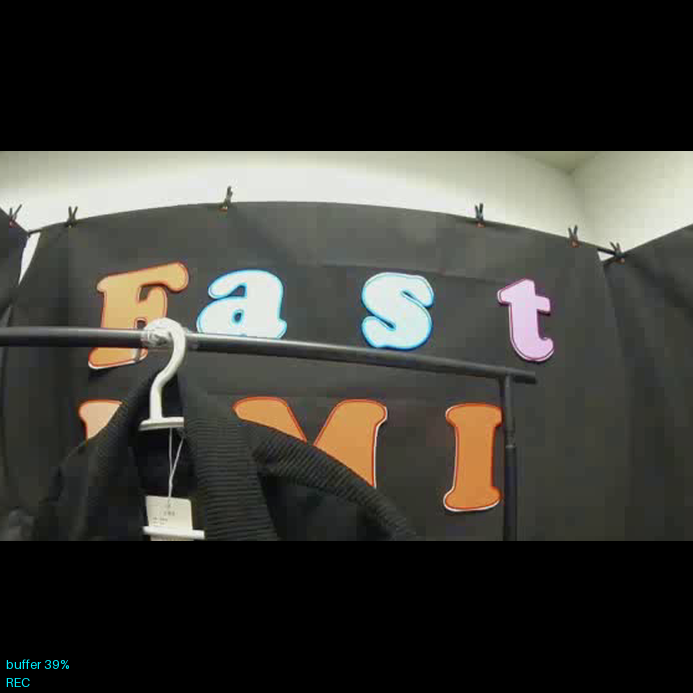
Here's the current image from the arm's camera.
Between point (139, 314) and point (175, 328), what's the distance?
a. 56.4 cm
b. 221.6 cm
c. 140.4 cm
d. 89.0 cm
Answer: d
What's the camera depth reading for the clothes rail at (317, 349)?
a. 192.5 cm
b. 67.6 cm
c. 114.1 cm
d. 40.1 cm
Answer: d
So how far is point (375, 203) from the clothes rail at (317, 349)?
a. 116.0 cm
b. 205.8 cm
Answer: a
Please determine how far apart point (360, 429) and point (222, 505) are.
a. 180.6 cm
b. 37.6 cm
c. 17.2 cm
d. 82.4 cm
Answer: d
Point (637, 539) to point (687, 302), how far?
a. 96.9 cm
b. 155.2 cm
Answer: a
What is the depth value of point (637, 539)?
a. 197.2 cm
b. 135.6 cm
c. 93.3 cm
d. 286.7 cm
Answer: c
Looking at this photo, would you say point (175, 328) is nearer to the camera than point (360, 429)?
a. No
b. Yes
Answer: b
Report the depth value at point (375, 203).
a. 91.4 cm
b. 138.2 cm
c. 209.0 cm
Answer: b
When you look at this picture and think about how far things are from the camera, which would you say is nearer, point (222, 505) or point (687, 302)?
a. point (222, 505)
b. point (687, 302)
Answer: a
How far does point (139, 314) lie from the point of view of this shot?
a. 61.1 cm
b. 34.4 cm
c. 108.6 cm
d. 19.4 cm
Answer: c
